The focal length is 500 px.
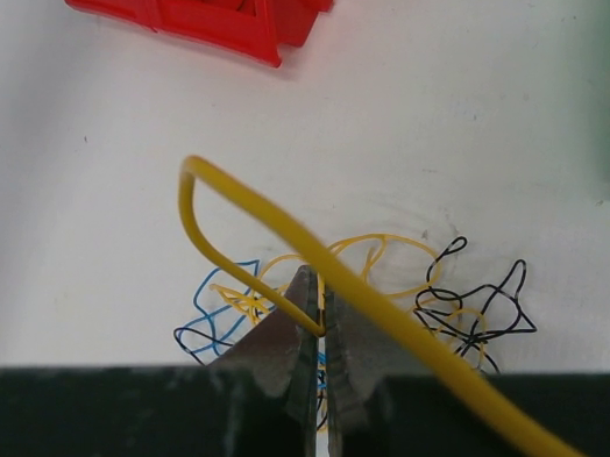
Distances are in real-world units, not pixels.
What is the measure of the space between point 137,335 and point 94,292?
0.06 meters

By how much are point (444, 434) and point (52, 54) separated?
1.773 ft

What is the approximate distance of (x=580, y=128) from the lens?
24.3 cm

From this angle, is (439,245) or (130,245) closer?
(439,245)

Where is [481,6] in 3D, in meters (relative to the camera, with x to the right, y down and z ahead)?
(0.102, -0.128, 0.281)

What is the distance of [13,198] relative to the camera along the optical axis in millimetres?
458

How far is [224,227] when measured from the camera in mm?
337

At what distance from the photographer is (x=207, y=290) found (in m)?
0.33

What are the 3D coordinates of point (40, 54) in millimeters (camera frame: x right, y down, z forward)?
(-255, -168, 488)

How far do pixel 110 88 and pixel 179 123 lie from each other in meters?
0.09

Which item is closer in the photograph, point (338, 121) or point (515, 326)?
point (515, 326)

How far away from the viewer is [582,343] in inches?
8.87

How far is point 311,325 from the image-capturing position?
9.8 cm

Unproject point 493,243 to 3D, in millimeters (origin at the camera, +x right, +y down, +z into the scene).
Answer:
(96, 8, 253)

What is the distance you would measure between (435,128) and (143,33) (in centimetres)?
27.3

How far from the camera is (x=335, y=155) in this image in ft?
1.01

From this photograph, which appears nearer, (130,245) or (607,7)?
(607,7)

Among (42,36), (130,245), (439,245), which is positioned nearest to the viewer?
(439,245)

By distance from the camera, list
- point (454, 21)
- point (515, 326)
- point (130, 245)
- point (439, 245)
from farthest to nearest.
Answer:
point (130, 245), point (454, 21), point (439, 245), point (515, 326)

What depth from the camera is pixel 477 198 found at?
26.1 cm

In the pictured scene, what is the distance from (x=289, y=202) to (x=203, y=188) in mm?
72

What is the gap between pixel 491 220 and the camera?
0.26 meters

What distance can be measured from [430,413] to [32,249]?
465 mm
